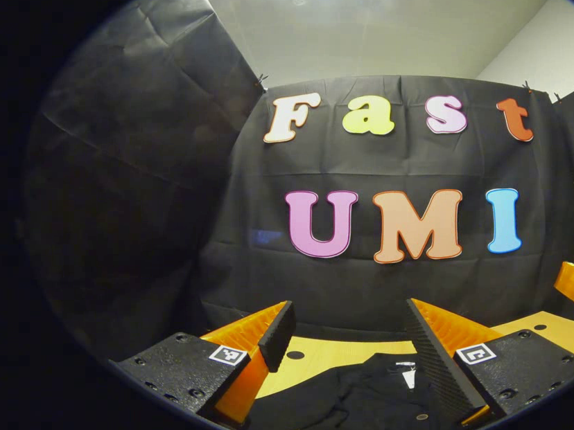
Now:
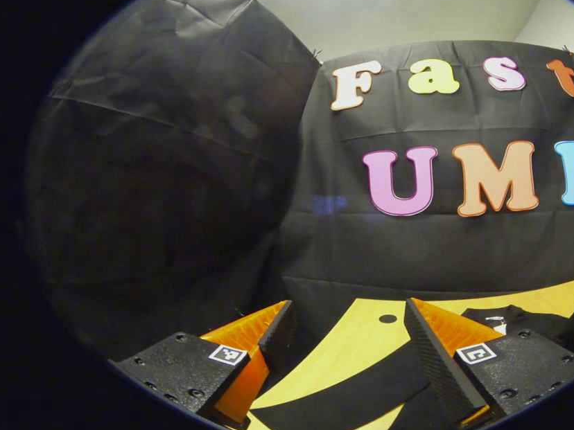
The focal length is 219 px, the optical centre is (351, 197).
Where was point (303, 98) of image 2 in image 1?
[238, 126]
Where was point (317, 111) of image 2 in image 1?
[250, 141]
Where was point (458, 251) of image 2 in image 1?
[372, 295]
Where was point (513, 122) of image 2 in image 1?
[443, 169]
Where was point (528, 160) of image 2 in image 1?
[454, 210]
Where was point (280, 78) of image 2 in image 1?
[216, 105]
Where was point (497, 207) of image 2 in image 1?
[416, 255]
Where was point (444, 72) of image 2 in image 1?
[382, 111]
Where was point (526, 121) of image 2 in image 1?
[458, 168]
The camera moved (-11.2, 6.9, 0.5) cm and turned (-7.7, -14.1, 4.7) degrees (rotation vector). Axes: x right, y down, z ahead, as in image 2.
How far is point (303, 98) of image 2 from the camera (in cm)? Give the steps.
Same point in image 1: (238, 126)
Lens distortion: too large to triangulate
Depth by eye ≈ 93.4 cm
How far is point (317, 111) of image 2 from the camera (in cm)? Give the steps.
Same point in image 1: (250, 141)
Lens distortion: too large to triangulate
Depth by eye ≈ 100.5 cm
